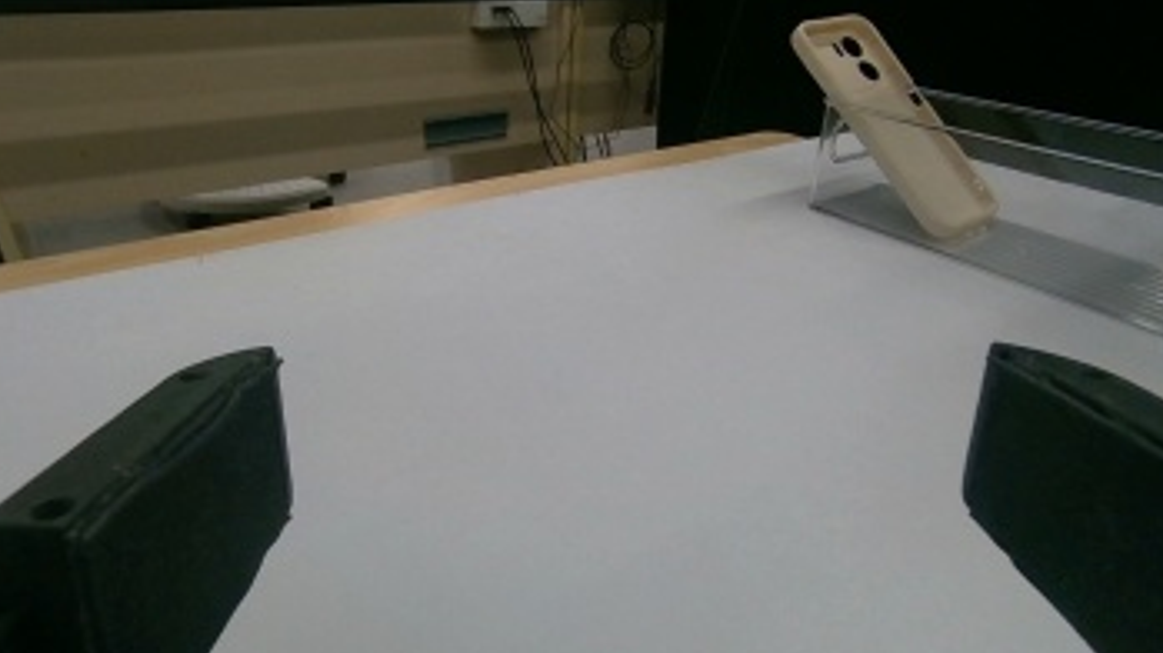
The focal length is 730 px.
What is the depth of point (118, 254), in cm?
45.0
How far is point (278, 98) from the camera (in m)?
1.386
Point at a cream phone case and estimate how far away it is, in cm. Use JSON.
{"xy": [844, 51], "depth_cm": 49.6}
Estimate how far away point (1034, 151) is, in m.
0.380
